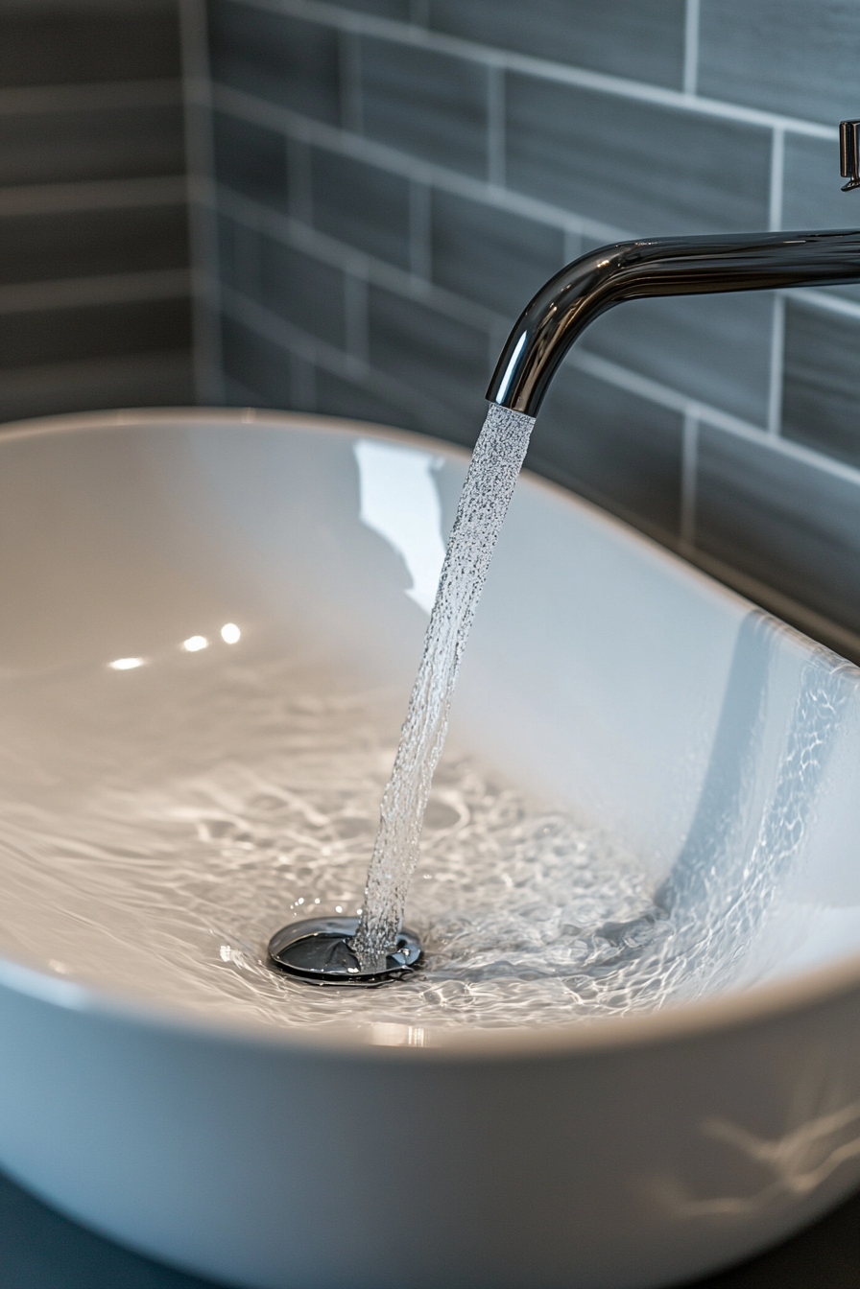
gripper aperture needed for the running water stream? -> 17 millimetres.
Of the subway tile at (635,161) and the running water stream, which sits deeper in the scene? -> The subway tile.
Which thing is bigger actually, the running water stream or the drain stopper? -> The running water stream.
